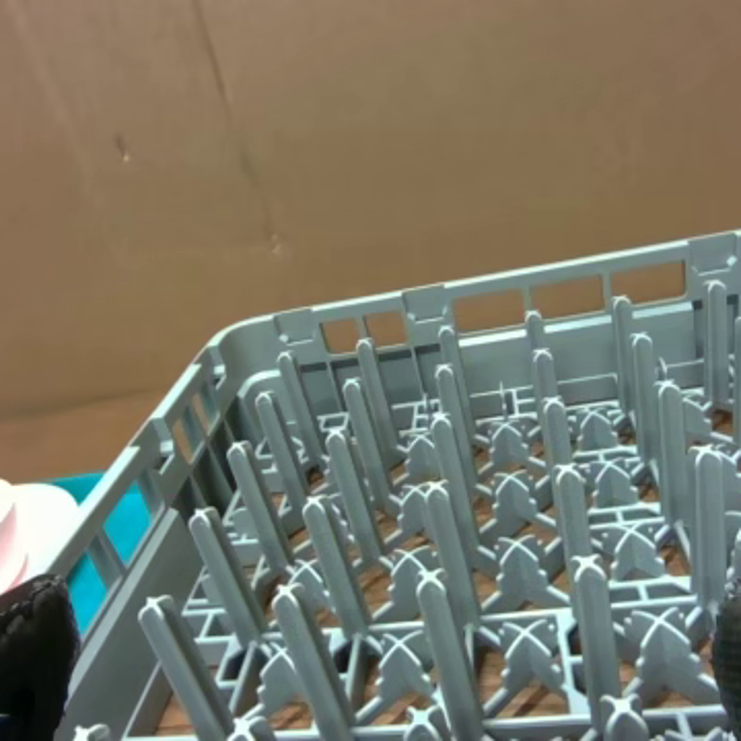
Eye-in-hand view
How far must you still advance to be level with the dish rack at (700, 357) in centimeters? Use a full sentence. The axial distance from the jaws to the dish rack at (700, 357) is 33.9cm.
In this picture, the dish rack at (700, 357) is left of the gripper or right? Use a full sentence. To line up with the dish rack at (700, 357), the gripper must shift right.
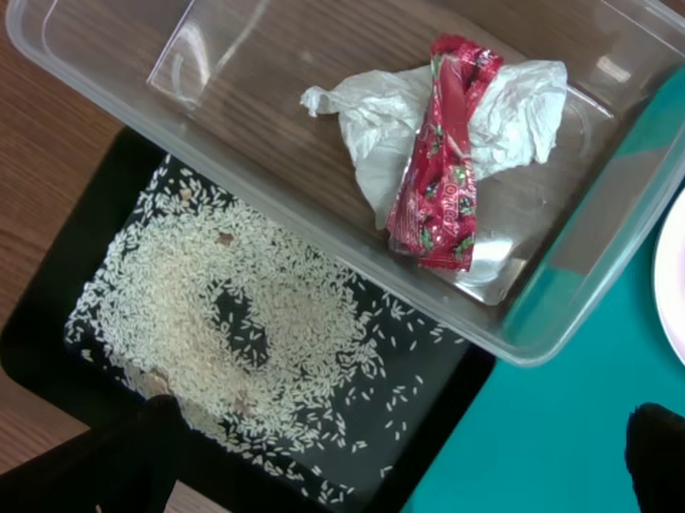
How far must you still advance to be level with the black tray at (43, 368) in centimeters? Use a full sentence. The axial distance from the jaws to the black tray at (43, 368) is 17.0cm.
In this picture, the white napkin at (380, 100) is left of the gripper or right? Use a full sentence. To line up with the white napkin at (380, 100), the gripper must shift left.
